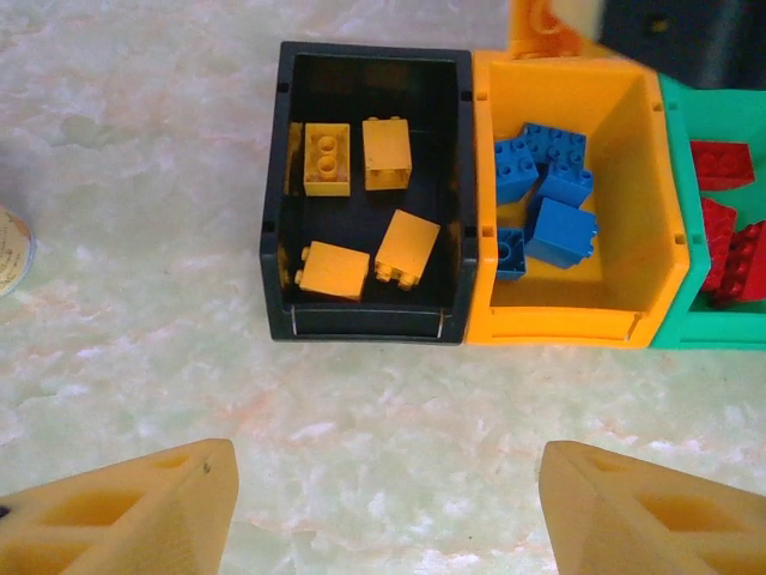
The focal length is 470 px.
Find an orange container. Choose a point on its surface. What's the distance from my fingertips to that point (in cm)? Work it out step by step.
Where the fingertips would meet: pixel (388, 434), depth ≈ 9.5 cm
Orange container: pixel (554, 78), depth ≈ 30.3 cm
Ahead = object depth - fingertip depth = 30.3 - 9.5 = 20.8 cm
Right of the fingertips ≈ 11.0 cm
Down from the fingertips ≈ -16.5 cm
Straight-line distance = sqrt(ahead^2 + right^2 + down^2) = sqrt(20.8^2 + 11.0^2 + (-16.5)^2) = 28.7 cm
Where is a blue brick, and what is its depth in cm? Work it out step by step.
Location: (559, 232)
Opposite edges: (527, 223), (591, 246)
Apparent span = sqrt((591 - 527)^2 + (246 - 223)^2) = 68 px
Actual span ≈ 4.5 cm
Distance from the camera = focal length * actual span / apparent span = 470 * 4.5 / 68 = 31.1 cm
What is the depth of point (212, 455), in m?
0.082
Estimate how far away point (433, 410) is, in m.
0.315
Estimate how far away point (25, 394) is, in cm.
30.5
